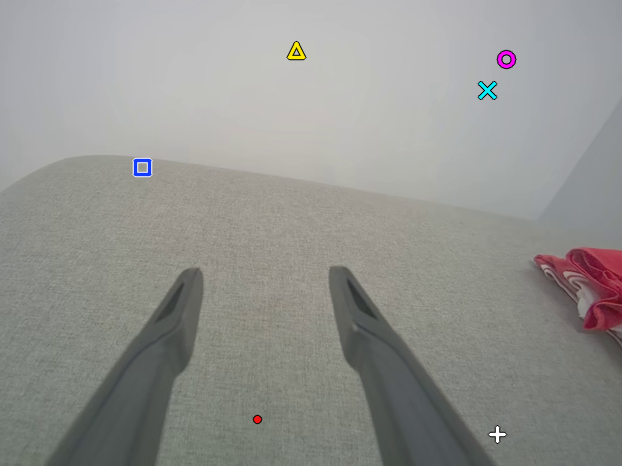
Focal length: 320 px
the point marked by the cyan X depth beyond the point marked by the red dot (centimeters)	46
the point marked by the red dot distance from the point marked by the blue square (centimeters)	37
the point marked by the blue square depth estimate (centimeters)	42
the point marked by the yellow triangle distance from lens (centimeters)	56
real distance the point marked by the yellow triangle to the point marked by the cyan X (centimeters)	38
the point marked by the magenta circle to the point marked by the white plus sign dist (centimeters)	65
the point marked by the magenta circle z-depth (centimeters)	61
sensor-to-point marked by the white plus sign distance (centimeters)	21
